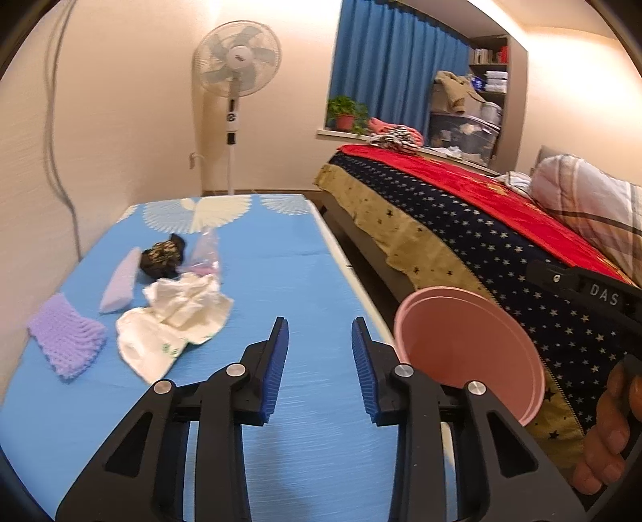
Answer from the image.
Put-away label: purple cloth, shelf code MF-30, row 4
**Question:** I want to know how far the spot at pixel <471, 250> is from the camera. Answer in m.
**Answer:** 0.40 meters

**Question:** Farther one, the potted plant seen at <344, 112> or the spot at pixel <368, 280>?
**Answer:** the potted plant seen at <344, 112>

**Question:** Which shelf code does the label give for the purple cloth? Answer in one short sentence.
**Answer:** The label gives shelf code MF-30 for the purple cloth.

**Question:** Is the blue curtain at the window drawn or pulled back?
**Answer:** Drawn across

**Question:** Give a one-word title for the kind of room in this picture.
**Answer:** Bedroom

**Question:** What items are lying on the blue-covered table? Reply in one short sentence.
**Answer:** A purple textured cloth, a pale lilac piece, a crumpled white cloth, a dark bundle and a clear plastic bag are on it.

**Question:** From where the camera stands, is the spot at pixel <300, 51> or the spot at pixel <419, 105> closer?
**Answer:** the spot at pixel <300, 51>

